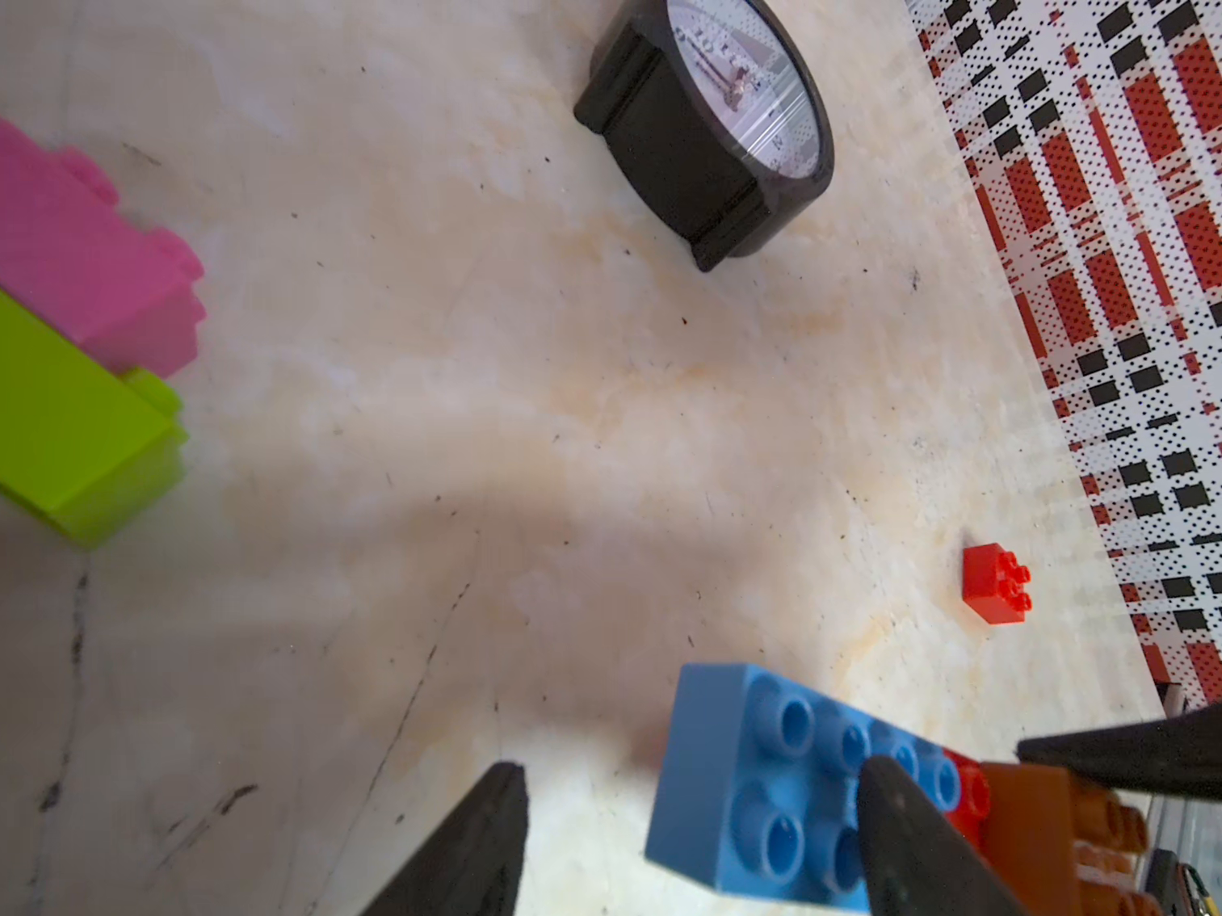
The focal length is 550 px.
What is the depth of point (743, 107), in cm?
23.5
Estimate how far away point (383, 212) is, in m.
0.152
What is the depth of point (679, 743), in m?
0.096
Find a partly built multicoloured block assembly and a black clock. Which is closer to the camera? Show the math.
Partly built multicoloured block assembly: at (52, 452), depth ≈ 8.0 cm
Black clock: at (703, 106), depth ≈ 19.4 cm
Compare the depths: 8.0 < 19.4
Closer to the camera: partly built multicoloured block assembly
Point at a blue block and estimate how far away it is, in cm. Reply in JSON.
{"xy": [752, 829], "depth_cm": 8.4}
